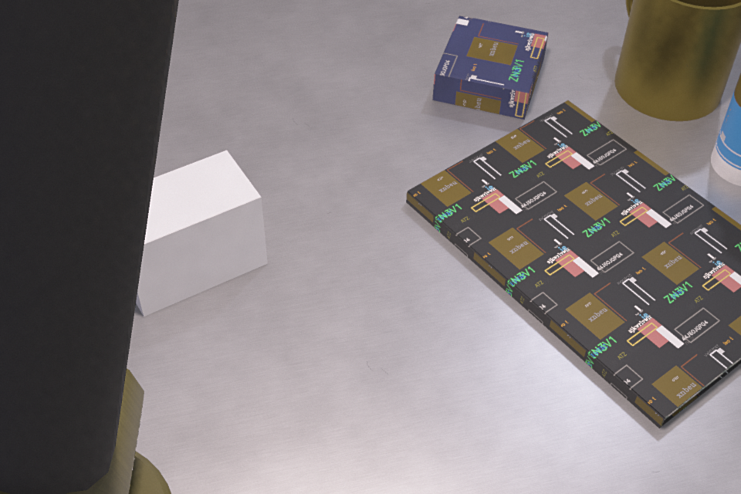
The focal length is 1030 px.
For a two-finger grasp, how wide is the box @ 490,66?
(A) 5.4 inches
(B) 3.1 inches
B
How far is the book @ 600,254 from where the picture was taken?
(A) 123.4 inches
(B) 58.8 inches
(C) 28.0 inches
C
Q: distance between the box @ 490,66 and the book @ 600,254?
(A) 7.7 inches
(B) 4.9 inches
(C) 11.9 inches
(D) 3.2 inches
A
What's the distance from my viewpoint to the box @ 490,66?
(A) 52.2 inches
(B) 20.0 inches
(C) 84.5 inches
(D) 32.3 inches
D
